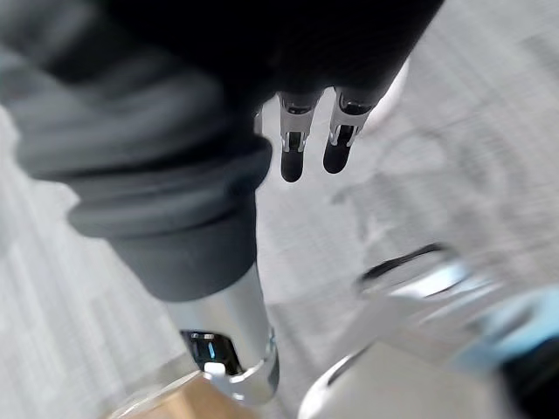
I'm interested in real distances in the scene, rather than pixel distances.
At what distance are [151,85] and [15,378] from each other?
1.452 metres

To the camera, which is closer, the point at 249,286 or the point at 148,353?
the point at 249,286

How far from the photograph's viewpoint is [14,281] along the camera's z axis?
3.210 feet

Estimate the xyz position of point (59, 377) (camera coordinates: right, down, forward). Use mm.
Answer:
(-696, 521, 863)

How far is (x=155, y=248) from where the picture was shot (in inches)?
2.61

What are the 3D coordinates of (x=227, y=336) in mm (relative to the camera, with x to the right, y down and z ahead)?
(-15, 40, 91)

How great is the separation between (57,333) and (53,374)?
0.139 m

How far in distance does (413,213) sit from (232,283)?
0.473 meters

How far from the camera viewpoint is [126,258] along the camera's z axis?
74mm

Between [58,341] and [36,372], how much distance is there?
0.614ft

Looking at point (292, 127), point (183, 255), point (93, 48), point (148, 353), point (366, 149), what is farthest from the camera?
point (148, 353)

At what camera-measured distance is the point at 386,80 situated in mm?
85

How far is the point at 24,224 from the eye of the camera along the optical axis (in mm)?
962

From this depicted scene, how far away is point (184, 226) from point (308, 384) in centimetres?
57.0

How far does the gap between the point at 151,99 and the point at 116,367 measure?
0.943 metres

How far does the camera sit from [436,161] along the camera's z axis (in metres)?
0.465

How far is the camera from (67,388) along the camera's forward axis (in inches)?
33.37

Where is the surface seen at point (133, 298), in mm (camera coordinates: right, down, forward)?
(-388, 224, 744)

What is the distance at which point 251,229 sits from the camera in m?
0.077

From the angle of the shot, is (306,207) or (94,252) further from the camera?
(94,252)

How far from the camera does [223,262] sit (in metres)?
0.073

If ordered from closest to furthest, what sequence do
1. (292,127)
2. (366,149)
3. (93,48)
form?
(93,48) < (292,127) < (366,149)

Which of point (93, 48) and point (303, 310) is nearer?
point (93, 48)
